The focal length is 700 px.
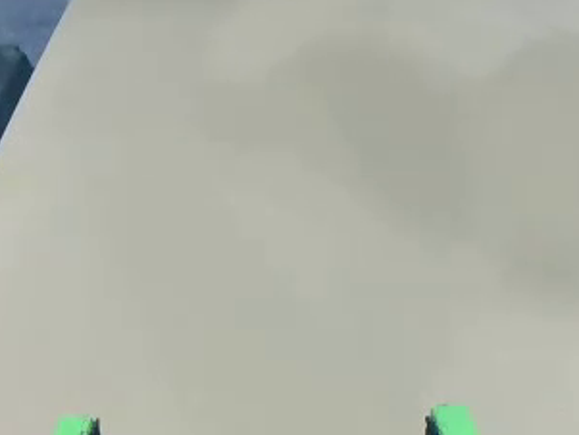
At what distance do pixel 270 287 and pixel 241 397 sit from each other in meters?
0.09

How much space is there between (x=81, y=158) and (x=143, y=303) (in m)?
0.16

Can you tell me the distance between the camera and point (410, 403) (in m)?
0.42

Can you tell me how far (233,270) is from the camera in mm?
490

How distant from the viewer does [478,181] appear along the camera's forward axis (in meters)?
0.53

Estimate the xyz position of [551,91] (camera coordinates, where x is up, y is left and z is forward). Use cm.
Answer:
(11.7, -24.0, 60.5)

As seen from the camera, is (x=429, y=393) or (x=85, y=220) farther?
(x=85, y=220)

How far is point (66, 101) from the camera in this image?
62.4cm

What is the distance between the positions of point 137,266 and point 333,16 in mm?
344

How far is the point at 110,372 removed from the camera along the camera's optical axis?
0.44 metres

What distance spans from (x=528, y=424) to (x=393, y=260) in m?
0.15

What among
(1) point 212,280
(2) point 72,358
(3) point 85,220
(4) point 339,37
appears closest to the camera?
(2) point 72,358

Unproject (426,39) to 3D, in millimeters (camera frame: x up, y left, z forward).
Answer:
(174, -134, 660)

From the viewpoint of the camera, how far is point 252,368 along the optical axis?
0.44 meters

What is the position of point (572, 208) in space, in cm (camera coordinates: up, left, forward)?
(0.8, -21.9, 51.3)

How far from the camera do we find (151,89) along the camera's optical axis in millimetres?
627

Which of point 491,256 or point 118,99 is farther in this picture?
point 118,99

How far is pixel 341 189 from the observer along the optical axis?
0.54 metres

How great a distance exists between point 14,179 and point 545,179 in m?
0.44

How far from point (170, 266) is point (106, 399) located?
0.360 feet

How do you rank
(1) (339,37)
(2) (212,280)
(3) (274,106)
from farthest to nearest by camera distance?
(1) (339,37) → (3) (274,106) → (2) (212,280)

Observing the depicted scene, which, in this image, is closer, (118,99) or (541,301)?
(541,301)

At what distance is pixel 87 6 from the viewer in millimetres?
735
